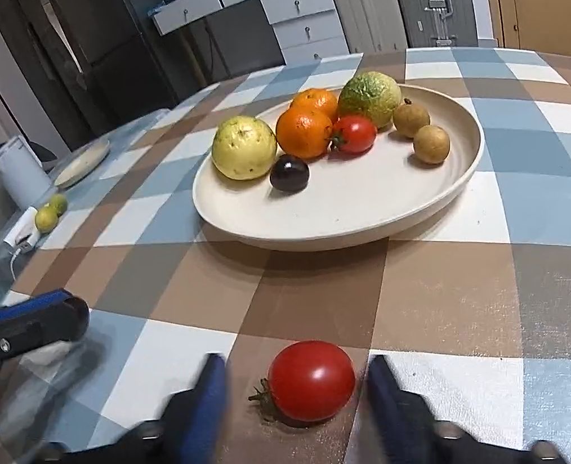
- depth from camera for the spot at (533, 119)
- 8.4 in.
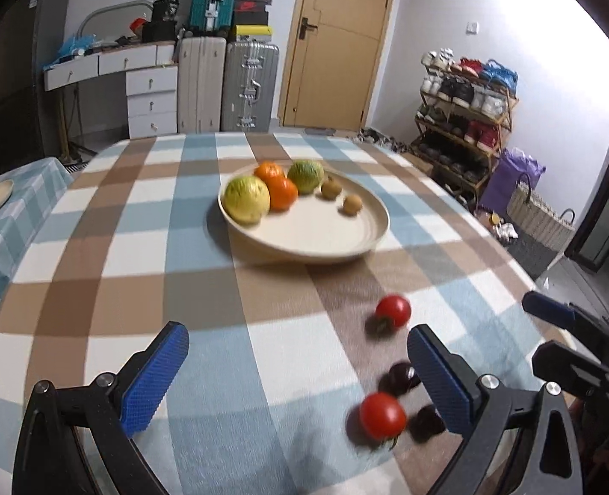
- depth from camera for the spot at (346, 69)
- 85.7 in.
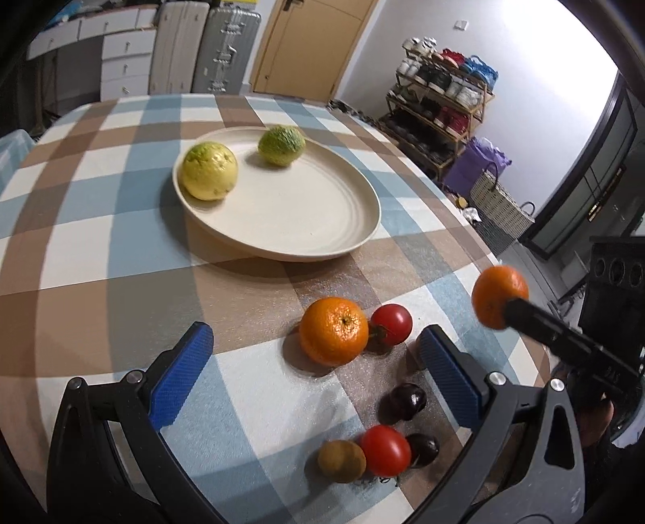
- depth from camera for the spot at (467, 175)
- 48.7 in.
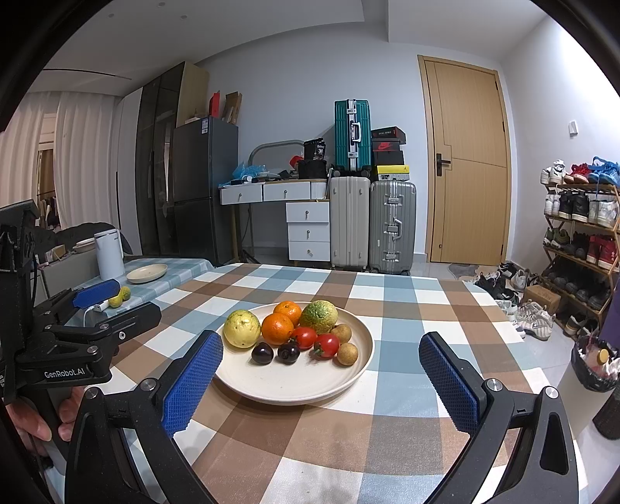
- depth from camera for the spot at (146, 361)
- 8.8 in.
